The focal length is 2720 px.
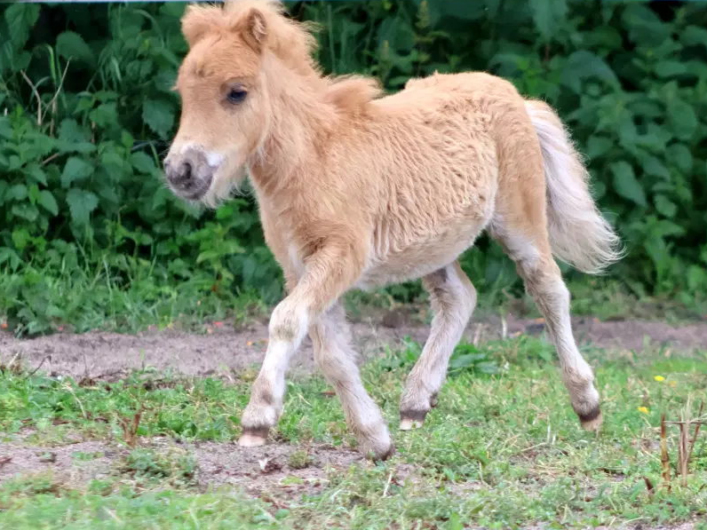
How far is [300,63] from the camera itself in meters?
10.9

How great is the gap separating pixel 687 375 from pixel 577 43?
477 centimetres

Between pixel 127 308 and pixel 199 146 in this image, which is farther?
pixel 127 308

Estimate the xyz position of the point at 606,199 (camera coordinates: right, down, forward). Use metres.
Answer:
(1.70, -0.44, 18.26)

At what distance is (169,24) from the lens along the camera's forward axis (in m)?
17.0

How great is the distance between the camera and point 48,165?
1632cm

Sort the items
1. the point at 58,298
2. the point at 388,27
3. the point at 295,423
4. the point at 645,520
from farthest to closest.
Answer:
the point at 388,27 > the point at 58,298 > the point at 295,423 > the point at 645,520

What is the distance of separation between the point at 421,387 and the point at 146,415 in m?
1.27

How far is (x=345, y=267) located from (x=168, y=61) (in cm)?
654

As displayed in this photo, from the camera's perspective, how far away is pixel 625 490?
964cm

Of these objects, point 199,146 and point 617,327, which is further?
point 617,327

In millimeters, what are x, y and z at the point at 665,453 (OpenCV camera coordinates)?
(1121, 676, 9755)

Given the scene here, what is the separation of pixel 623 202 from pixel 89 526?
419 inches

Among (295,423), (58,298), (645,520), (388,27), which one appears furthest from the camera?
(388,27)

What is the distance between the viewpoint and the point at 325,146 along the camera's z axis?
34.9 feet

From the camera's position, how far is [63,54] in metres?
16.9

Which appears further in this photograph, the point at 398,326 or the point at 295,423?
the point at 398,326

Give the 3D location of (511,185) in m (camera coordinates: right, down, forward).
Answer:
(0.70, -0.35, 12.11)

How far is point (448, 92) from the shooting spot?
12107 mm

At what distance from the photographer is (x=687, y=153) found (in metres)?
18.3

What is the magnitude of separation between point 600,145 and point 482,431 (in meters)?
6.74

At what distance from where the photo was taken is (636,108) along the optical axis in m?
18.4

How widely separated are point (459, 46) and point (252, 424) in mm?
9341
